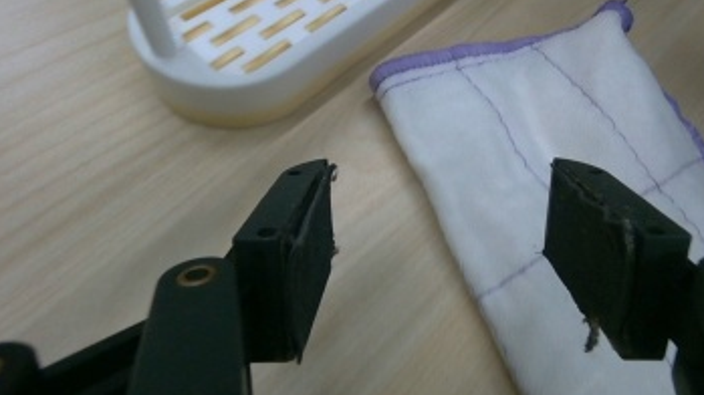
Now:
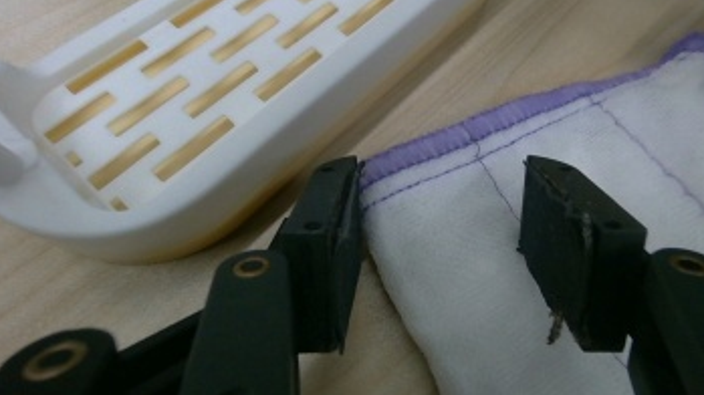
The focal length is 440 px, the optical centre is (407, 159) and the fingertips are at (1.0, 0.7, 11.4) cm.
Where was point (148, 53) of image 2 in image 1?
[232, 0]
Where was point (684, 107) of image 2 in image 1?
[598, 52]
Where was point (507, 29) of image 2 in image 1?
[472, 4]
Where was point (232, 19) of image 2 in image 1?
out of view
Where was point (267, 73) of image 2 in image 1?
[311, 17]
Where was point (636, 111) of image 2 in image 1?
[563, 54]
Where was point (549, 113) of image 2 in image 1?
[504, 53]
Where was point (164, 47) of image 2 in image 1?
out of view
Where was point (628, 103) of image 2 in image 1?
[558, 49]
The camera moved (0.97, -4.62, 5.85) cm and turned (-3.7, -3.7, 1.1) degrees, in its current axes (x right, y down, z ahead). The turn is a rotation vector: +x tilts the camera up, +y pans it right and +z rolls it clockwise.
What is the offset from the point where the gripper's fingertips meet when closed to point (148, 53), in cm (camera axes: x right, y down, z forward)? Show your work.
Same point in image 1: (232, 0)
Lens distortion: small
Corrected for the turn = (232, 0) rotated by (3.7, 3.7, -1.1) degrees = (257, -26)
Parallax in x = 257 − 148 = 109 px
Pixels from centre = 257 − 407 = -150 px
Depth = (focal length × move right − pixels from centre × move ahead) ÷ parallax = (440 × 0.97 − (-150) × 5.85) ÷ 109 = (426.8 − (-877.5)) ÷ 109 = 1304.3 ÷ 109 = 12.0 cm
Right of the camera = (x − centre x) × depth ÷ focal length = (148 − 407) × 12.0 ÷ 440 = -7.1 cm
Down from the camera = (y − centre y) × depth ÷ focal length = (53 − 159) × 12.0 ÷ 440 = -2.9 cm
Offset = (right, down, depth) − fingertips = (-7.1, -2.9, 12.0) − (1.0, 0.7, 11.4) = (-8.1, -3.6, 0.6) cm
Between the fingers? no
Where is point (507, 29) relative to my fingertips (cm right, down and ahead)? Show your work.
Same point in image 1: (472, 4)
Lens distortion: small
Corrected for the turn = (472, 4) rotated by (3.7, 3.7, -1.1) degrees = (500, -32)
Parallax in y = -32 − 29 = -61 px
Pixels from centre = -32 − 159 = -191 px
Depth = (focal length × move down − pixels from centre × move ahead) ÷ parallax = (440 × (-4.62) − (-191) × 5.85) ÷ (-61) = (-2032.8 − (-1117.35)) ÷ (-61) = -915.45 ÷ (-61) = 15.0 cm
Right of the camera = (x − centre x) × depth ÷ focal length = (507 − 407) × 15.0 ÷ 440 = 3.4 cm
Down from the camera = (y − centre y) × depth ÷ focal length = (29 − 159) × 15.0 ÷ 440 = -4.4 cm
Offset = (right, down, depth) − fingertips = (3.4, -4.4, 15.0) − (1.0, 0.7, 11.4) = (2.4, -5.1, 3.6) cm
Between the fingers? no
